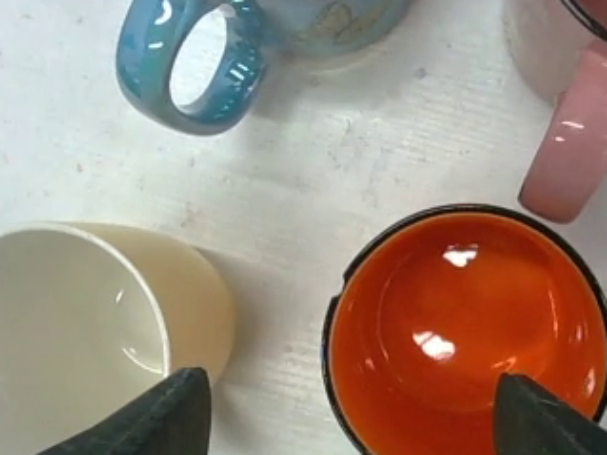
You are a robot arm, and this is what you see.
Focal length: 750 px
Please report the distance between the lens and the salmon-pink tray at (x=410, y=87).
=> This photo doesn't show any salmon-pink tray.
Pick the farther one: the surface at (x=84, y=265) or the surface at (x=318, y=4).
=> The surface at (x=84, y=265).
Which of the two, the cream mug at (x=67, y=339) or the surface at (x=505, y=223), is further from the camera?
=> The cream mug at (x=67, y=339).
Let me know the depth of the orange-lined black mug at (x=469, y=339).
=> Approx. 29.3cm.
